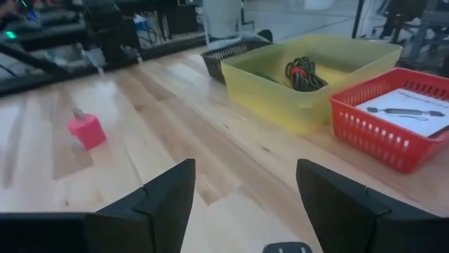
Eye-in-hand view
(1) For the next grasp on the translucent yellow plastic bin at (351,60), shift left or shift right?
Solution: right
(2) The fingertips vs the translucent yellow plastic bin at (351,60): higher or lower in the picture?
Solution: lower
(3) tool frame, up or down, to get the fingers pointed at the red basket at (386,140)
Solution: down
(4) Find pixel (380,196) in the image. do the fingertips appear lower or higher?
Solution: higher
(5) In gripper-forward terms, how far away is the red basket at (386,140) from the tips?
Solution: approx. 11.9 cm
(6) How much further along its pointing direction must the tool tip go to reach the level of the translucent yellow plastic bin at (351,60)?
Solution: approx. 36.6 cm
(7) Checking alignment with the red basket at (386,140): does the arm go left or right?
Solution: right
